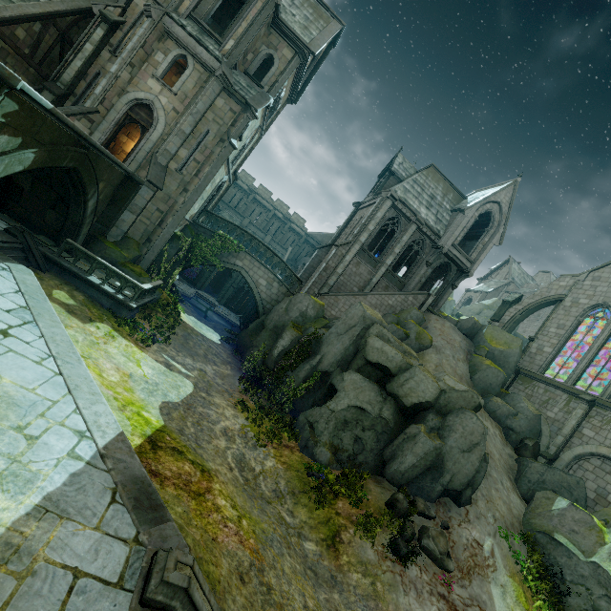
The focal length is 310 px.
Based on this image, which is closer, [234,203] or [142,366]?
[142,366]

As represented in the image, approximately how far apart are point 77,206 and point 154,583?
14.3m

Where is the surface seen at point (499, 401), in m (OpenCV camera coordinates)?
(12.82, 6.33, 20.16)

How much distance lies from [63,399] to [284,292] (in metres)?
17.8

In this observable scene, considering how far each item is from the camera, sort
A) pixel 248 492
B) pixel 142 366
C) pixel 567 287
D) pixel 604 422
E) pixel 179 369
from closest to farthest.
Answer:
pixel 248 492 < pixel 142 366 < pixel 179 369 < pixel 604 422 < pixel 567 287

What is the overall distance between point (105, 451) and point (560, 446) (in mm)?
24481

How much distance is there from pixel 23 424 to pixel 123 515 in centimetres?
243

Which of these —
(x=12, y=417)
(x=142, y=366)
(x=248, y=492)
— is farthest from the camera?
(x=142, y=366)

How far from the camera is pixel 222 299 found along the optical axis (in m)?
38.9

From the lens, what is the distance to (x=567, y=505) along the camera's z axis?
1386cm

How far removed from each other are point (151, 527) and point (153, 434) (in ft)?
13.0

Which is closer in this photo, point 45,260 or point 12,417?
point 12,417

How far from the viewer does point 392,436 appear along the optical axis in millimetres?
14898

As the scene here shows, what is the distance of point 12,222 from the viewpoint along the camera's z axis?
44.2 ft

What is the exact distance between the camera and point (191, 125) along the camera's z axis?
17.2 meters

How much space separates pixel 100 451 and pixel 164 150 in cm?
1632

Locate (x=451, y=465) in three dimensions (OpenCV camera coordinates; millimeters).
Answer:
(6381, 7009, 13391)

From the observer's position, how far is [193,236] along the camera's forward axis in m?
21.3

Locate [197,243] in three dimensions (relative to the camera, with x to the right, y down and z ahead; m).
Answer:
(-7.75, -4.41, 21.86)

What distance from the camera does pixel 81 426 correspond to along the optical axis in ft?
20.3

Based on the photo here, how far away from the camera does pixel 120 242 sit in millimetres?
17062

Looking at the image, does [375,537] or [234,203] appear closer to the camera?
[375,537]

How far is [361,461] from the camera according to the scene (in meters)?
14.3
